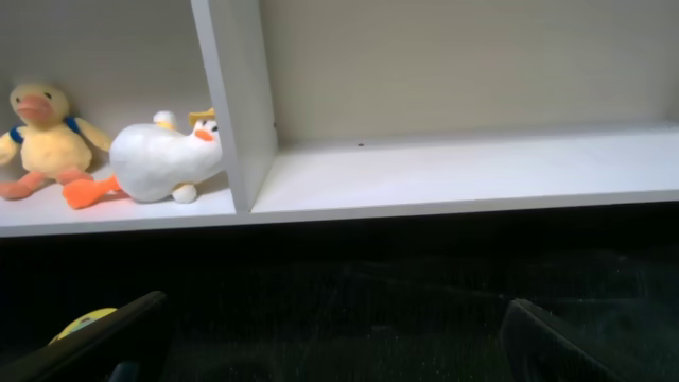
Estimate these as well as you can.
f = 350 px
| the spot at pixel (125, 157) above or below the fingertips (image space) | above |
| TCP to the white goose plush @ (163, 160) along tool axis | 218 mm |
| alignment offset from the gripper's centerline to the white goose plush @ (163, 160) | 164 mm left; 49 mm down |
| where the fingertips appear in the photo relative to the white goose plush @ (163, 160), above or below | below |
